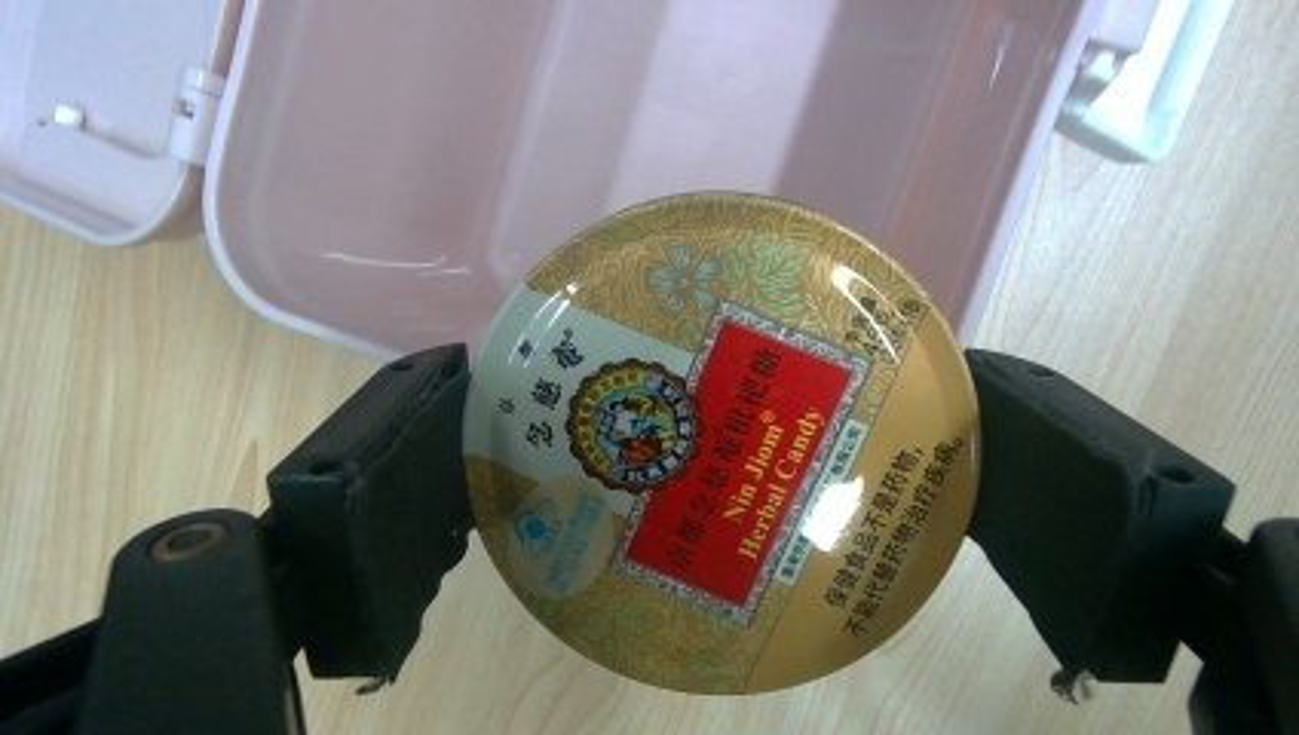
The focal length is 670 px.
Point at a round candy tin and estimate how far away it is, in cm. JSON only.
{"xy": [724, 414], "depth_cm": 8.6}
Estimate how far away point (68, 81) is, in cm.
18.9
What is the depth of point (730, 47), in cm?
23.8
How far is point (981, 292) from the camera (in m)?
0.11
